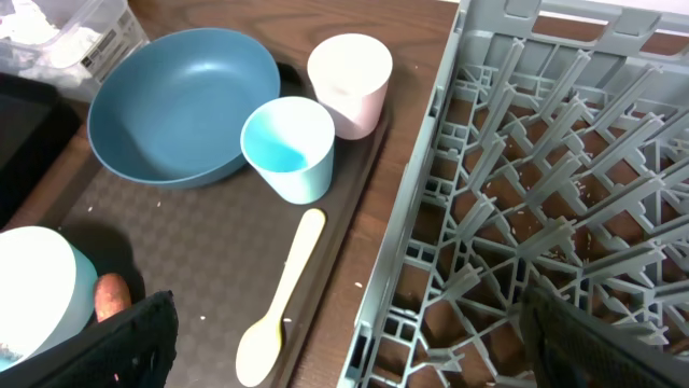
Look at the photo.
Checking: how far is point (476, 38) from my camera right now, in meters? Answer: Maybe 0.361 meters.
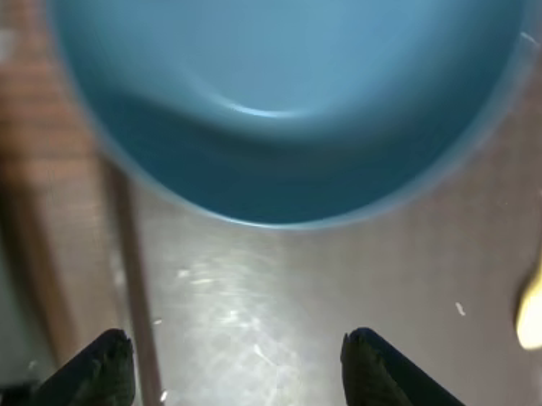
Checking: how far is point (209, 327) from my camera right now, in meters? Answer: Maybe 0.276 meters.
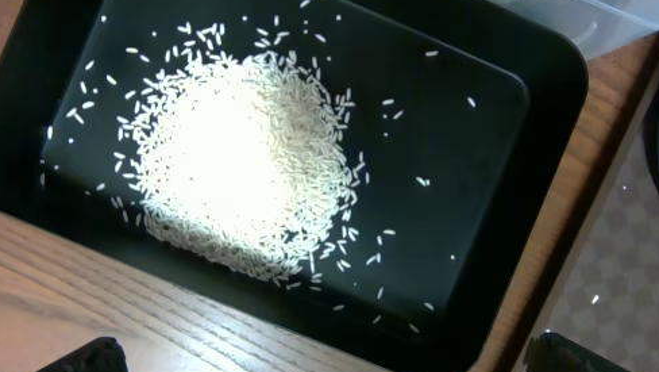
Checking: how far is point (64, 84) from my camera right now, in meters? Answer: Maybe 0.246 meters.
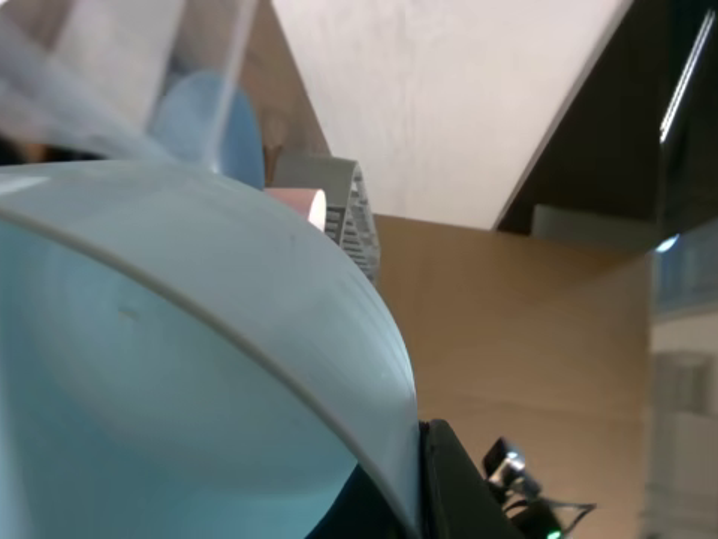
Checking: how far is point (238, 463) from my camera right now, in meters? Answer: Maybe 0.134 meters.
